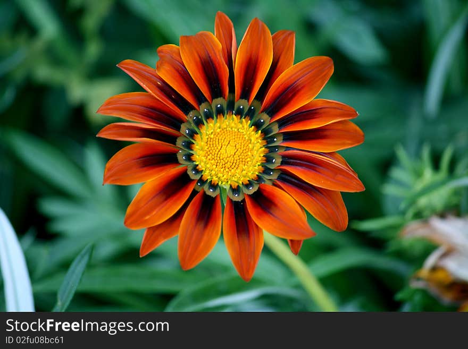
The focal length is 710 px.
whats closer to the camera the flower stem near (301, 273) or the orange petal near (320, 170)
The closer one is the orange petal.

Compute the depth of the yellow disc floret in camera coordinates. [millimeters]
205mm.

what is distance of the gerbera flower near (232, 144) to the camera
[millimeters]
I'd say 206mm.

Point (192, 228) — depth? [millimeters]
Point (192, 228) sits about 195mm away.

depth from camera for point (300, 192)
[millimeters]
Somewhere near 201mm.

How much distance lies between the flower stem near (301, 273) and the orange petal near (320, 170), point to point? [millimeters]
The distance is about 47mm.

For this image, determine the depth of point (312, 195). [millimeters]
Roughly 201mm from the viewpoint.

